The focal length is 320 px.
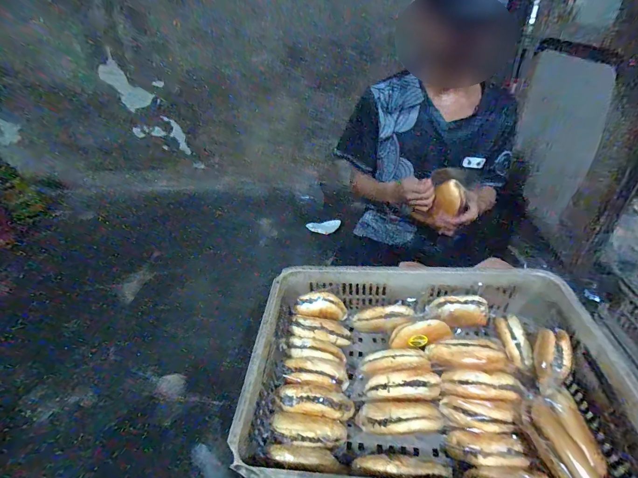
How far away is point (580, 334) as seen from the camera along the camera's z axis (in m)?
0.60

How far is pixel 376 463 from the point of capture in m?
0.47

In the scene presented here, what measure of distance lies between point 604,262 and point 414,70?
82.1cm

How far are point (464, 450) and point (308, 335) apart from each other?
0.34 metres

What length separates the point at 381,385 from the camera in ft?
1.98

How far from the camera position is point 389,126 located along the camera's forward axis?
856 mm

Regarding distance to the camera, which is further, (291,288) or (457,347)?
(291,288)

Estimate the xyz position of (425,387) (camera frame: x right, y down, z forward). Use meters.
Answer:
(0.191, 0.267, 0.575)

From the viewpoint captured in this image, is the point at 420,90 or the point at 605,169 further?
the point at 605,169

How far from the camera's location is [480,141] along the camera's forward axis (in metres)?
0.86

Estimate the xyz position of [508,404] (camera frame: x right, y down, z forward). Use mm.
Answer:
(325, 284, 549)

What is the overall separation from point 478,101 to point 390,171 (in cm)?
27.8

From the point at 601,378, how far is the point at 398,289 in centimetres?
38.5

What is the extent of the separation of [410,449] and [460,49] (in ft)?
2.88

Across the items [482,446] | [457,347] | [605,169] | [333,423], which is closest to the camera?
[482,446]

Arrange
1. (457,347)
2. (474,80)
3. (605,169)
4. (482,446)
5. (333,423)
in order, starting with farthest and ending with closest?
1. (605,169)
2. (474,80)
3. (457,347)
4. (333,423)
5. (482,446)

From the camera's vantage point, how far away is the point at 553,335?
23.35 inches

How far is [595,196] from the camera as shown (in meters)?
1.02

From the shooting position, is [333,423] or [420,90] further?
[420,90]

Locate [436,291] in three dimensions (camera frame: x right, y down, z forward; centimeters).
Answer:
(27.6, 12.4, 75.0)

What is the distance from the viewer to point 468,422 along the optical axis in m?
0.52

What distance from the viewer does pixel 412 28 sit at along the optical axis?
759 millimetres

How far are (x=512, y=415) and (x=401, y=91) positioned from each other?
0.75 metres
